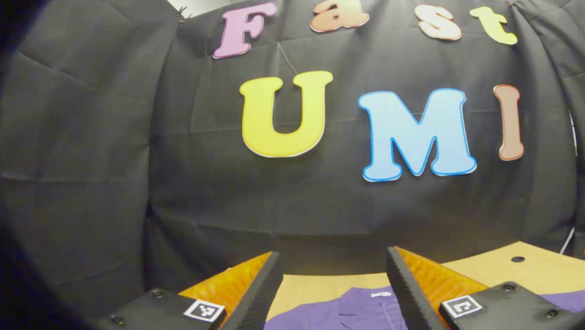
Guess how far pixel x=444, y=223 is from the lens. Use cm. A rough figure will do. Write numbers in words. sixty-one centimetres
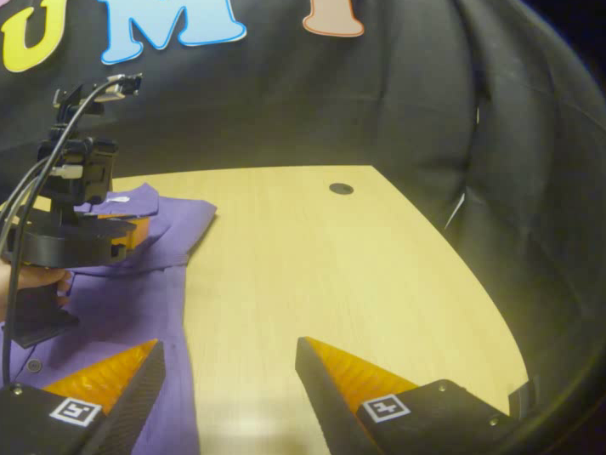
Guess how far pixel x=137, y=36 is from the lens. Use cm. A rough figure will do. Write numbers in words. thirty-nine centimetres
